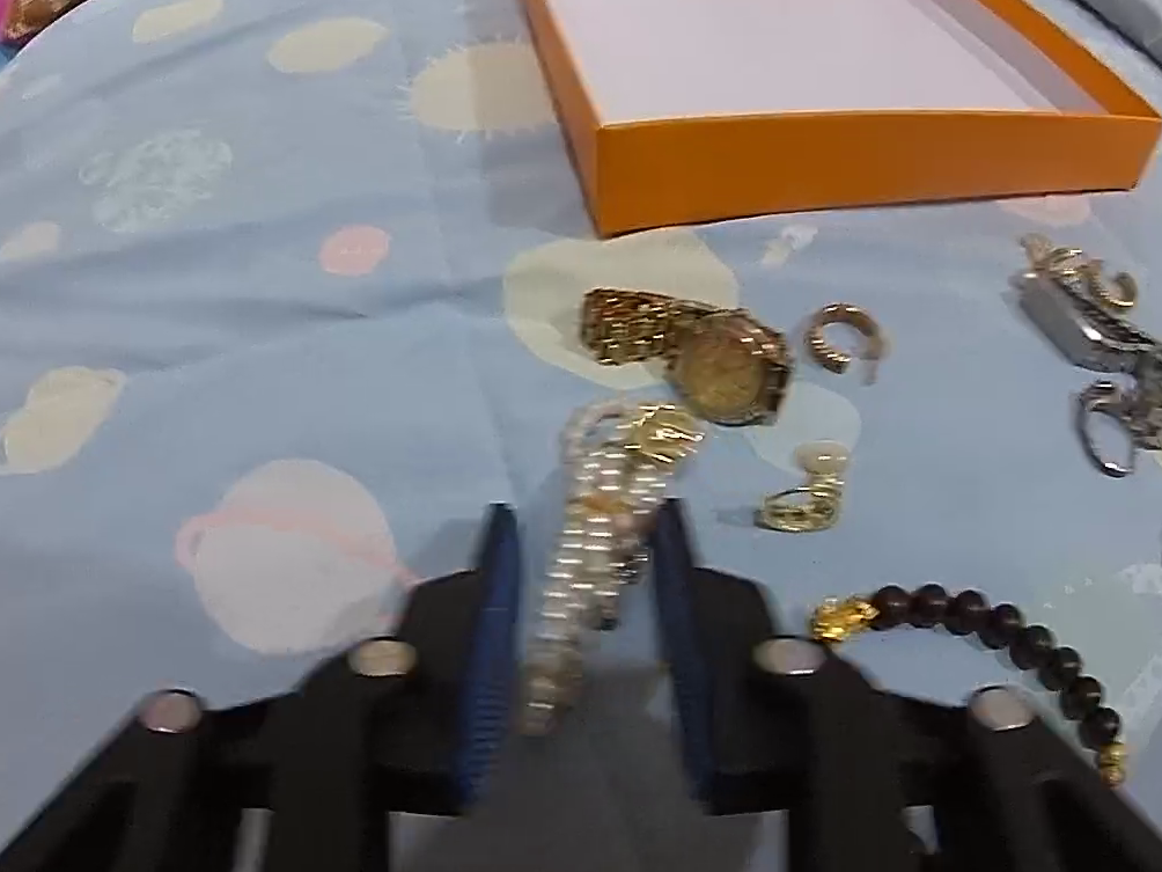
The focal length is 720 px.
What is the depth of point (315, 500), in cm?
13.3
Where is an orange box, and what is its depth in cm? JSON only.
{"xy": [745, 58], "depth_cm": 24.5}
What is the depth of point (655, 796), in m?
0.098
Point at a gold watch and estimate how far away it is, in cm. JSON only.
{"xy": [727, 361], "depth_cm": 14.4}
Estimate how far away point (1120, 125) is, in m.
0.179
